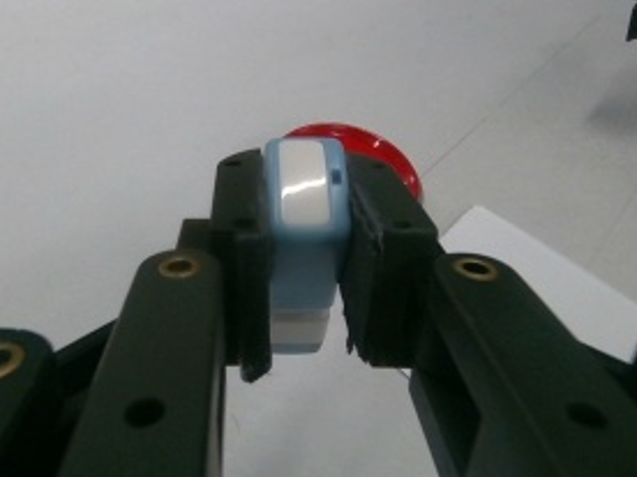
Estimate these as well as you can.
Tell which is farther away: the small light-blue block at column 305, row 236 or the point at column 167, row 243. The point at column 167, row 243.
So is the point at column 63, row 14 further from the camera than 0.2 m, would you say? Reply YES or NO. YES.
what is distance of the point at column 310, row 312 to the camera ~0.114 m.
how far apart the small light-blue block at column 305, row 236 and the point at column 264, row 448 ~0.109 m.
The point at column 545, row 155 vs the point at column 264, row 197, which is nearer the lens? The point at column 264, row 197.
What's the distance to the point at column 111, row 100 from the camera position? ~0.269 m.
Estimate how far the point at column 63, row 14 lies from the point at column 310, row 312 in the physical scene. ~0.301 m.
